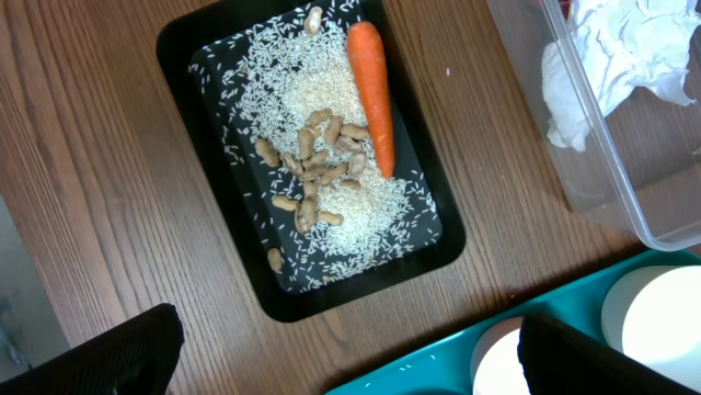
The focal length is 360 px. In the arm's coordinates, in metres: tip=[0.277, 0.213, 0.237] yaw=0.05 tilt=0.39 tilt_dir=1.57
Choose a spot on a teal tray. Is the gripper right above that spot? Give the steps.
Teal tray: at (429, 372)
Spot straight below the gripper: (345, 217)
Error right in the image ≈ 0.084 m
Error up in the image ≈ -0.152 m
Image right, in the arm's axes = (cos(yaw), sin(yaw)) = (cos(0.05), sin(0.05)) = (0.999, 0.050)
Image up, in the arm's axes = (-sin(yaw), cos(yaw)) = (-0.050, 0.999)
Move = error right * image right + error up * image up = 0.084 * (0.999, 0.050) + (-0.152) * (-0.050, 0.999) = (0.092, -0.148) m
New position = tip + move = (0.277, 0.213) + (0.092, -0.148) = (0.369, 0.065) m
Length of the move = sqrt(0.092^2 + (-0.148)^2) = 0.174 m
Lined up (within 0.02 m)? 0.174 >= 0.02, so no
